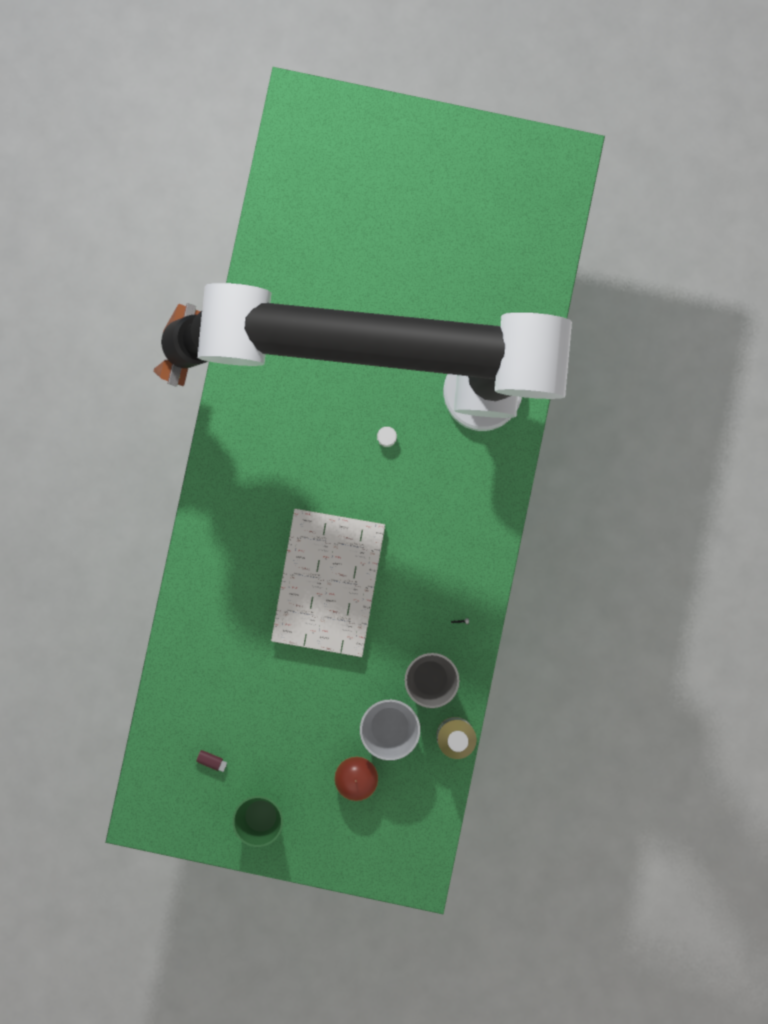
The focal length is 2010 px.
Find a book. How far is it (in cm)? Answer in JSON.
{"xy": [328, 582], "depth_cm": 313.4}
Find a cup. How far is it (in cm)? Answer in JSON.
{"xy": [432, 680], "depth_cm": 315.1}
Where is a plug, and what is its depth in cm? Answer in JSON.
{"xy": [211, 761], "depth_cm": 313.2}
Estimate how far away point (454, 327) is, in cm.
268.6
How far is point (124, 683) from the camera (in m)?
3.809
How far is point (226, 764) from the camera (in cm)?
313.7
